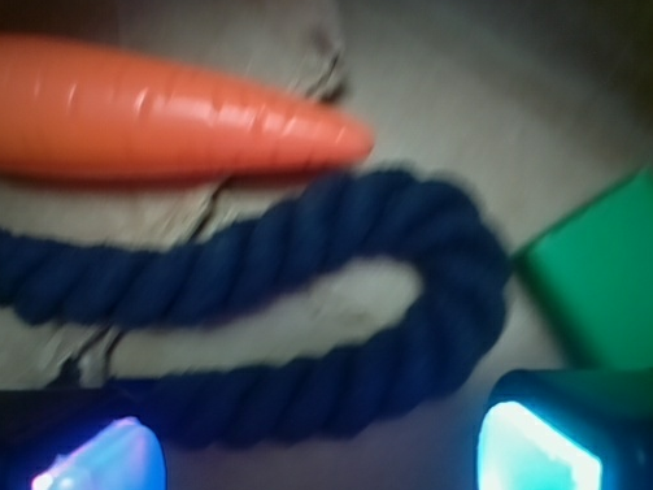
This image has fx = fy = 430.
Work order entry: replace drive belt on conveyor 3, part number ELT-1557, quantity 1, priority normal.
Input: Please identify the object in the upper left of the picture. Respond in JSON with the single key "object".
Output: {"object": "carrot"}
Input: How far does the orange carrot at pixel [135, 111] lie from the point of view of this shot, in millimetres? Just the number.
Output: 79
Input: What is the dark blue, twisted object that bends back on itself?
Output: It is a thick rope.
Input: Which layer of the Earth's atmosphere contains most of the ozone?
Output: The stratosphere
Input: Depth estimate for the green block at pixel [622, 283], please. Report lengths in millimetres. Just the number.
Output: 84
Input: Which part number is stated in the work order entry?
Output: ELT-1557
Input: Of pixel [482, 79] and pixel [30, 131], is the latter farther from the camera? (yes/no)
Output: no
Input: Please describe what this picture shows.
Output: The picture shows an orange carrot, a looped dark blue rope and part of a green object on a pale surface with dark crack-like lines, with two glowing gripper tips at the bottom edge.
